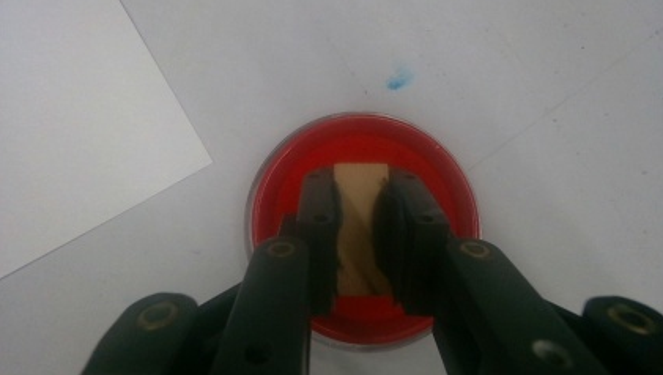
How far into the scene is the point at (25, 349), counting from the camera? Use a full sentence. Relative to the camera, the point at (25, 349) sits at a depth of 11cm.
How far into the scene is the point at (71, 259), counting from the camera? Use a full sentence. Relative to the camera, the point at (71, 259) sits at a depth of 12cm.
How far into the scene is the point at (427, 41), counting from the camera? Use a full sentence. Relative to the camera, the point at (427, 41) sits at a depth of 15cm.
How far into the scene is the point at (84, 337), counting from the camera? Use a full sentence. Relative to the camera, the point at (84, 337) sits at a depth of 11cm.
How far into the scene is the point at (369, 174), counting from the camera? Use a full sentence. Relative to the camera, the point at (369, 174) sits at a depth of 9cm.
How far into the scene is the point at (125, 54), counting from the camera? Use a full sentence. Relative to the camera, the point at (125, 54) sits at a depth of 13cm.
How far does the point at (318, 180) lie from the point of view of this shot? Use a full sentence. Measured from the camera, the point at (318, 180) is 9cm away.
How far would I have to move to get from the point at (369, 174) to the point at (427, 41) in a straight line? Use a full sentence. The point at (427, 41) lies at a distance from the point at (369, 174) of about 8cm.
